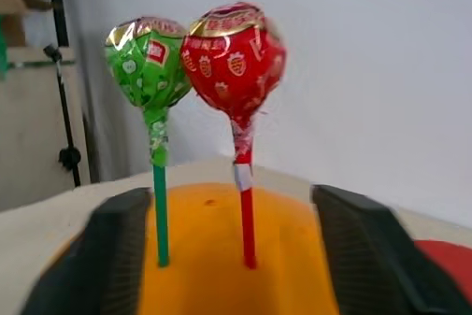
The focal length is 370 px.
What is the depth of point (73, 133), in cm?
100.9
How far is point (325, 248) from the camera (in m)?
0.096
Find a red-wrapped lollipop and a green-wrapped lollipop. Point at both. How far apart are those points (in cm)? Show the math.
Red-wrapped lollipop: at (234, 53), depth ~ 9.7 cm
Green-wrapped lollipop: at (149, 64), depth ~ 10.4 cm
Difference in the image plane ~ 2.4 cm
Depth difference = 10.4 - 9.7 = 0.7 cm
Straight-line distance = sqrt(difference in the image plane**2 + depth difference**2) = sqrt(2.4**2 + 0.7**2) = 2.5 cm
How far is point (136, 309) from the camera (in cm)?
8.1
